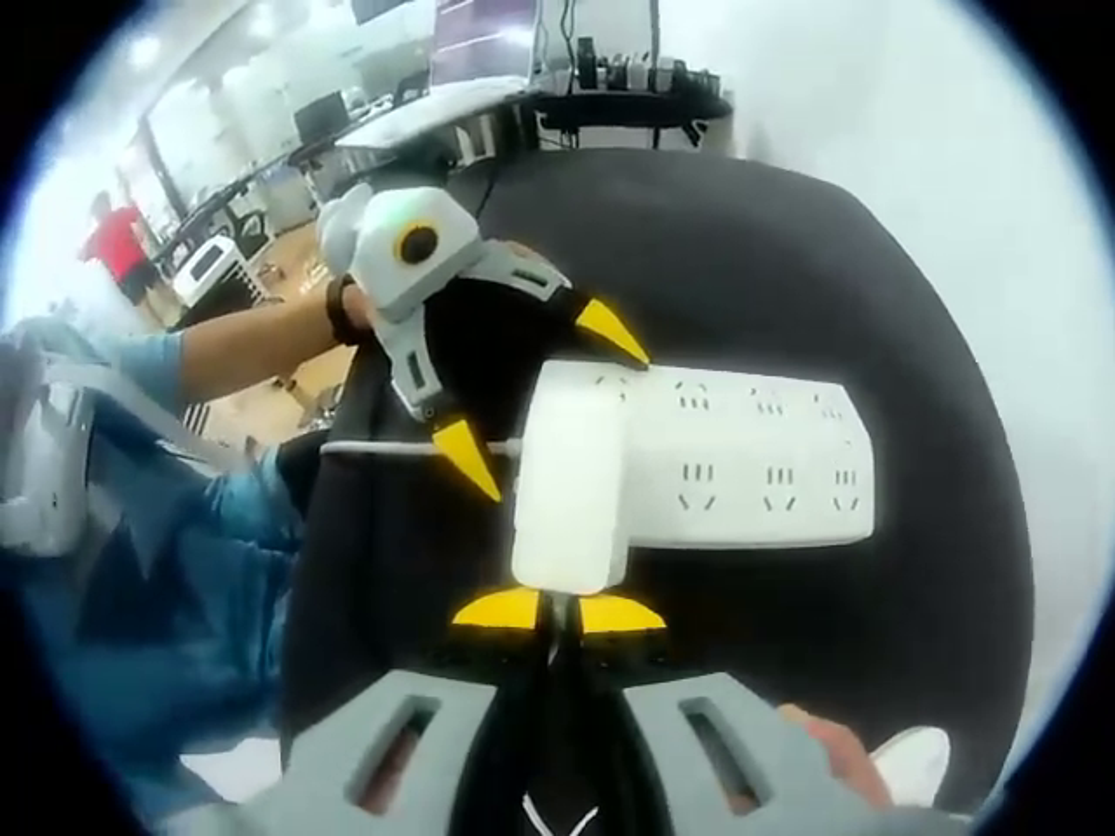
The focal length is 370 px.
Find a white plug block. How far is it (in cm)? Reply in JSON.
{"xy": [570, 514], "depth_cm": 10.9}
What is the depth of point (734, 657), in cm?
14.7
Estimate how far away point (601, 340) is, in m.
0.202
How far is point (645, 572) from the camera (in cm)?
17.6
